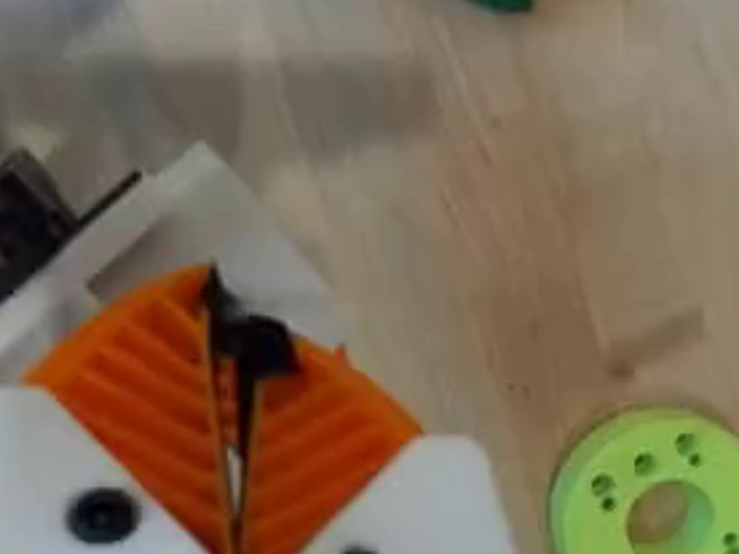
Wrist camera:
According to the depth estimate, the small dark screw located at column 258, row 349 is 180 mm from the camera.
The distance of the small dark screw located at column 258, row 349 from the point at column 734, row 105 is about 303 mm.
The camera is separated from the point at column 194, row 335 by 173 mm.
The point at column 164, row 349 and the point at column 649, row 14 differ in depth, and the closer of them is the point at column 164, row 349.
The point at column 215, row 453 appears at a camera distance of 159 mm.
